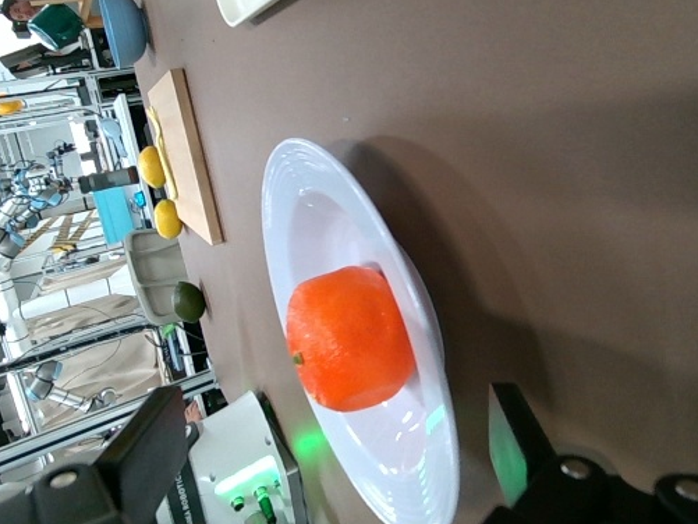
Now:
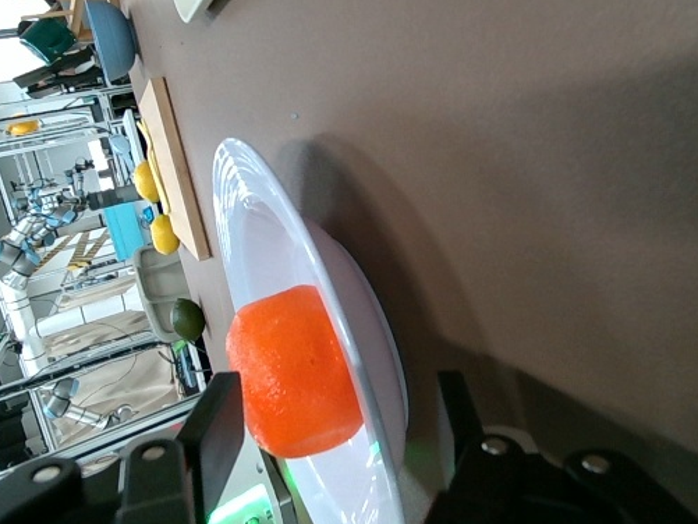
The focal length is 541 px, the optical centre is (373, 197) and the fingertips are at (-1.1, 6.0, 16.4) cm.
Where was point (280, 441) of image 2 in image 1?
[339, 395]
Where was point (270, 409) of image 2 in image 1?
[334, 367]
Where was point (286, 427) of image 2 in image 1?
[345, 383]
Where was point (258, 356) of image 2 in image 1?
[323, 323]
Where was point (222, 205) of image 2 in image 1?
[272, 196]
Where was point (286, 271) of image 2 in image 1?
[327, 255]
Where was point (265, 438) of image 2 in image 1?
[325, 393]
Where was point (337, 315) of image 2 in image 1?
[409, 288]
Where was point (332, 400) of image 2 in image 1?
[384, 361]
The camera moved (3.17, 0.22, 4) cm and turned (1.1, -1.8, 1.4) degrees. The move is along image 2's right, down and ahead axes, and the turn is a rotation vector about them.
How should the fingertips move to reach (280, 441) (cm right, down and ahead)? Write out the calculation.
Match in image 1: (339, 395)
Lens distortion: small
Without the rotation = (339, 395) rotated by (-1.1, 1.8, -1.4) degrees = (361, 407)
Parallax in x = 361 - 280 = 81 px
Pixels from centre = 361 - 373 = -12 px
Depth = (focal length · move right - pixels from centre · move ahead) / parallax = (541 · 3.17 - (-12) · 4) / 81 = (1714.97 - (-48)) / 81 = 1762.97 / 81 = 21.8 cm
Right of the camera = (x - centre x) · depth / focal length = (280 - 373) · 21.8 / 541 = -3.7 cm
Down from the camera = (y - centre y) · depth / focal length = (441 - 197) · 21.8 / 541 = 9.8 cm
From the fingertips = (right, down, depth) - fingertips = (-3.7, 9.8, 21.8) - (-1.1, 6.0, 16.4) = (-2.6, 3.8, 5.4) cm
If I closed now, would that point be between the fingertips? no
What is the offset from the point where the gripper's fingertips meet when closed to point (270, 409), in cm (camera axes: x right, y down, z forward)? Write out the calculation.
Match in image 1: (334, 367)
Lens distortion: small
Without the rotation = (334, 367) rotated by (-1.1, 1.8, -1.4) degrees = (355, 379)
Parallax in x = 355 - 270 = 85 px
Pixels from centre = 355 - 373 = -18 px
Depth = (focal length · move right - pixels from centre · move ahead) / parallax = (541 · 3.17 - (-18) · 4) / 85 = (1714.97 - (-72)) / 85 = 1786.97 / 85 = 21.0 cm
Right of the camera = (x - centre x) · depth / focal length = (270 - 373) · 21.0 / 541 = -4.0 cm
Down from the camera = (y - centre y) · depth / focal length = (409 - 197) · 21.0 / 541 = 8.2 cm
From the fingertips = (right, down, depth) - fingertips = (-4.0, 8.2, 21.0) - (-1.1, 6.0, 16.4) = (-2.9, 2.2, 4.6) cm
If I closed now, would that point be between the fingertips? no
